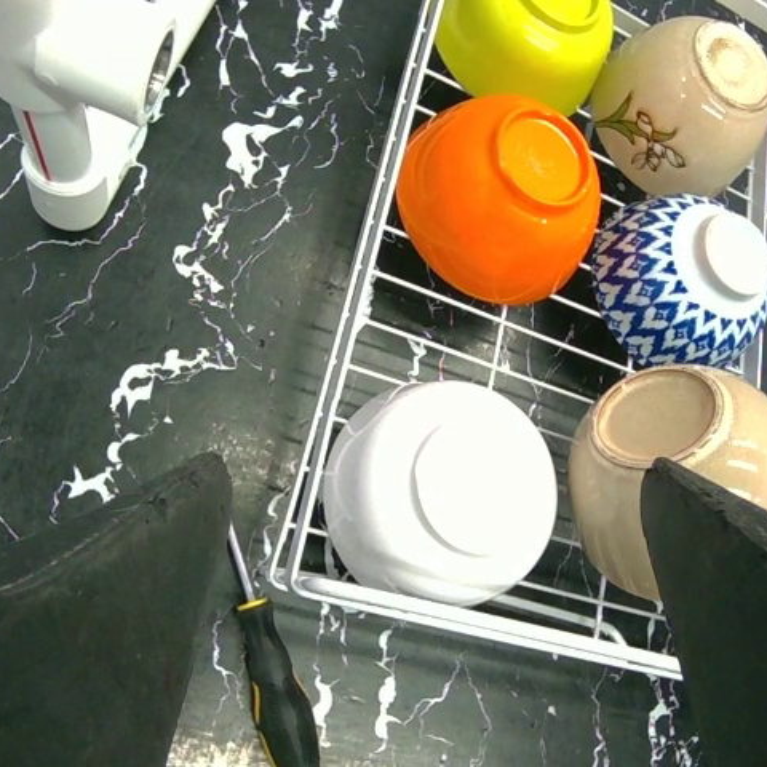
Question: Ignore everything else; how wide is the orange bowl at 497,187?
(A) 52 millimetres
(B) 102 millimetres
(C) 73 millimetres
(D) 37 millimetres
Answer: B

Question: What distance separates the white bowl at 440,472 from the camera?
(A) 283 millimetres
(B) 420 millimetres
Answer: A

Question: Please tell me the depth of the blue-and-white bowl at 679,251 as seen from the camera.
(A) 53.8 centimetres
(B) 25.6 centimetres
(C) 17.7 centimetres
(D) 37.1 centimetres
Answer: D

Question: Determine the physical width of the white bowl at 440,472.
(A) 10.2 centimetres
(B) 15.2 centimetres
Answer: A

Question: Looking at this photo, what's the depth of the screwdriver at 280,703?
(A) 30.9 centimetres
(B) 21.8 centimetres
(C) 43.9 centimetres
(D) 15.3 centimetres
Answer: A

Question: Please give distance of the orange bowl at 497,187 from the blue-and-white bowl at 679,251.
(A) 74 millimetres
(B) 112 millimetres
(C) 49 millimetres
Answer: B

